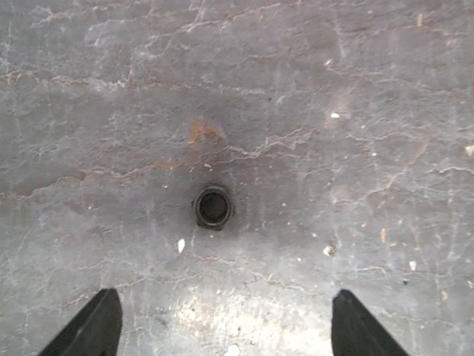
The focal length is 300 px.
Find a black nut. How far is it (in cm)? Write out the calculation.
Pixel: (212, 204)
Opposite edges: (208, 186), (218, 230)
Apparent size = √((218 - 208)² + (230 - 186)²) = 45 px
Real size ≈ 2.2 cm
Distance from the camera = focal length × real size / apparent size = 300 × 2.2 / 45 = 14.7 cm
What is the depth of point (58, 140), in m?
0.163
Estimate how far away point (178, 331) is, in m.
0.158
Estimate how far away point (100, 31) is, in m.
0.166
